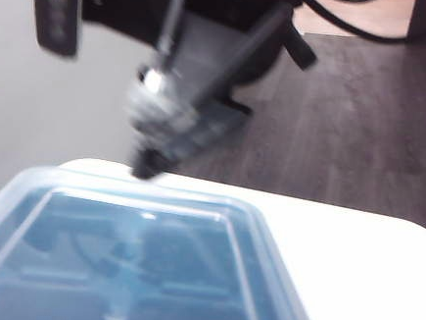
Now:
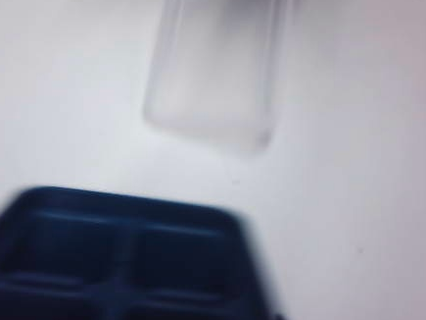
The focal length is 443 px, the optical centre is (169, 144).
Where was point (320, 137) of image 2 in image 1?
out of view
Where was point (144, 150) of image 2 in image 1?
out of view
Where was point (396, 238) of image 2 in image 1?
out of view
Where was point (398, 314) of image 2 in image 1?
out of view
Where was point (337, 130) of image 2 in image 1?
out of view
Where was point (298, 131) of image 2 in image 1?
out of view
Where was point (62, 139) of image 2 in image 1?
out of view
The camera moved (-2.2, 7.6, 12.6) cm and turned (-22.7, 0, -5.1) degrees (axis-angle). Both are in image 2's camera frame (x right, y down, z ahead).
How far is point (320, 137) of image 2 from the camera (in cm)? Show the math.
In image 1: out of view, so can't triangulate
Depth ≈ 21.7 cm
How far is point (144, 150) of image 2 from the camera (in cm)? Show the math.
In image 1: out of view, so can't triangulate
Depth ≈ 20.7 cm
